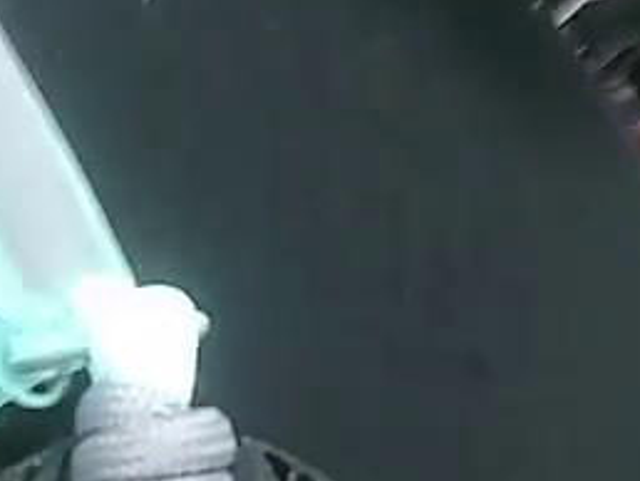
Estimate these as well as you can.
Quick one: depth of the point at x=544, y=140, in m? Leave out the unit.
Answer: 0.464
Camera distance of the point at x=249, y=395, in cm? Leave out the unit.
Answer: 34.1
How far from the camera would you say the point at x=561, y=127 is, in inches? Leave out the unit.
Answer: 18.7
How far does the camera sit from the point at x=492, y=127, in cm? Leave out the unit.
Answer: 45.2
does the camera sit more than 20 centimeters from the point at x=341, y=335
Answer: Yes.
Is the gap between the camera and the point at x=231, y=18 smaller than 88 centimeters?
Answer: Yes.
